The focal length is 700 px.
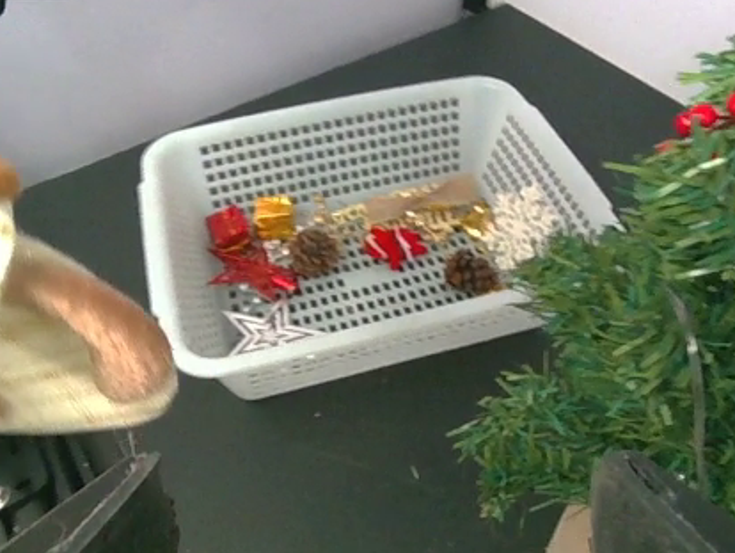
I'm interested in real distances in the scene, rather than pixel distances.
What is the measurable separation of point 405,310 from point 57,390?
1.483 feet

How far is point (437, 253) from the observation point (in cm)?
64.4

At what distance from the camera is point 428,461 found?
0.52 metres

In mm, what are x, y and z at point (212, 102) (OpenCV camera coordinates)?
(-194, -218, 859)

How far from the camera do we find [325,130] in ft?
2.12

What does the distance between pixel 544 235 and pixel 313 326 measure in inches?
8.30

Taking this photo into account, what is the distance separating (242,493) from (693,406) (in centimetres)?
35.2

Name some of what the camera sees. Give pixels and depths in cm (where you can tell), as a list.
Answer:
- pine cone (315, 251): 61.0 cm
- snowflake (524, 223): 61.2 cm
- red gift box (229, 232): 62.6 cm
- star (270, 333)

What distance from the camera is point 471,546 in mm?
477

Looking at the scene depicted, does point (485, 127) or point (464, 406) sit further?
point (485, 127)

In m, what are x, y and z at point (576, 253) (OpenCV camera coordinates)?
(0.088, -0.010, 0.294)

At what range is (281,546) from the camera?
1.575 ft

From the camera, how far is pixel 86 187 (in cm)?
72.7

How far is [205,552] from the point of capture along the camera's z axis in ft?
1.57

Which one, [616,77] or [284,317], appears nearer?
[284,317]

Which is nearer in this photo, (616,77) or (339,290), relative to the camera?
(339,290)

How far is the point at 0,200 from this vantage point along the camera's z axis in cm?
13.9

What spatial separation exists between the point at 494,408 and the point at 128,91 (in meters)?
0.65
